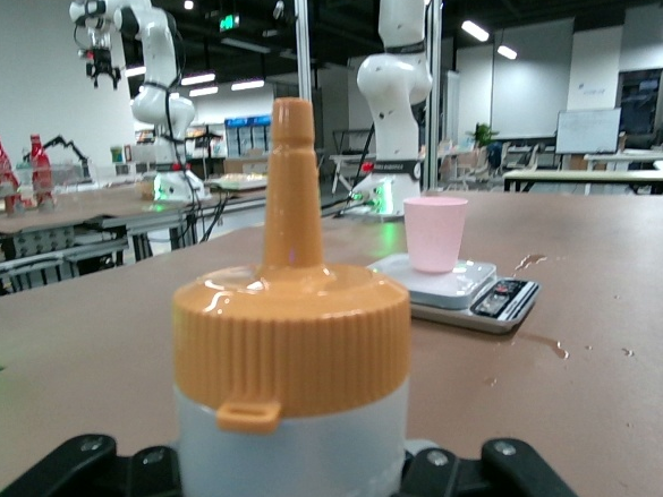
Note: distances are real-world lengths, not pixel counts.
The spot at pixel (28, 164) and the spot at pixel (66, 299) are 118.6 cm apart.
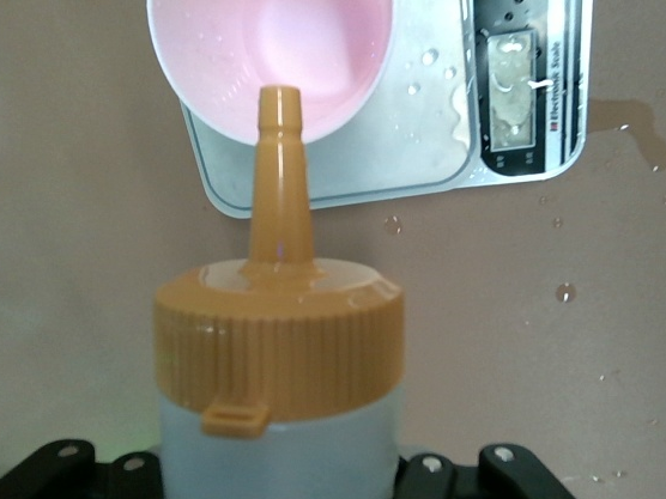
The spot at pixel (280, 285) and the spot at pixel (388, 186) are 15.4 cm apart.
